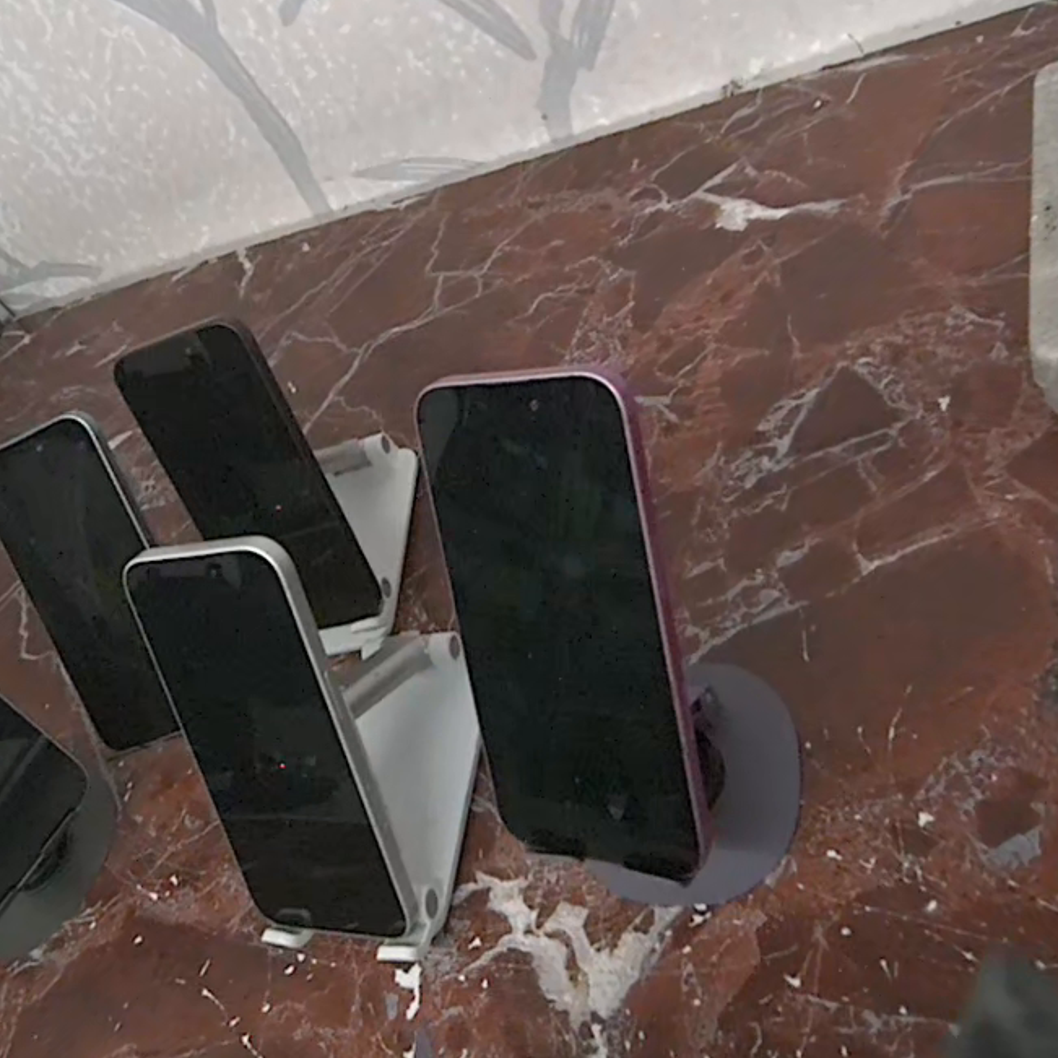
Tell me the actual length of the purple phone at [533, 463]. (Unit: centimetres) Return JSON.
Answer:
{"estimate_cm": 14.4}
How far does the camera sit from the round grey phone stand at [740, 714] (centimetres)? Return JSON.
Answer:
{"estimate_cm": 39.2}
Say how far the round grey phone stand at [740, 714] is from the purple phone at [533, 463]. (Unit: centimetres) Return JSON.
Answer:
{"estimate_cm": 14.3}
